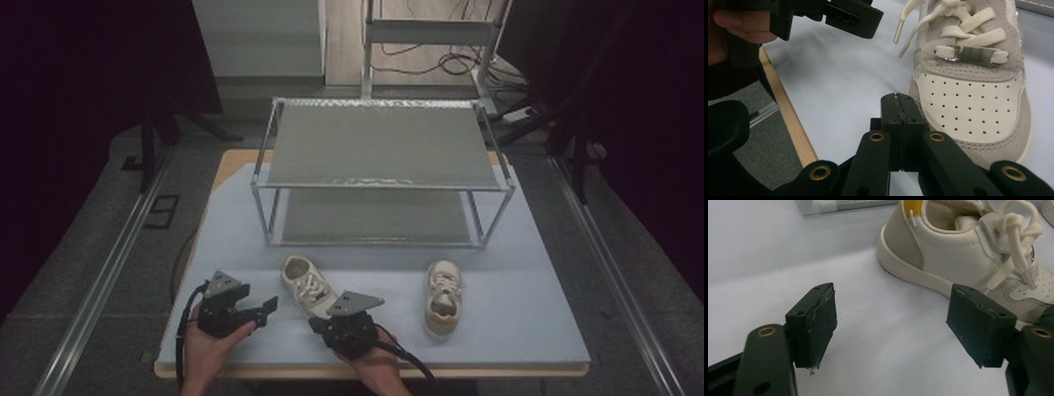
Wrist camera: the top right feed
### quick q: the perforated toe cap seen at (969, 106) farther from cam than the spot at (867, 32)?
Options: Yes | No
No

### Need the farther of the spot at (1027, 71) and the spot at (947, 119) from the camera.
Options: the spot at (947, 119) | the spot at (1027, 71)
the spot at (1027, 71)

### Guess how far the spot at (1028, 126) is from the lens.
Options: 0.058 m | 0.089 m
0.089 m

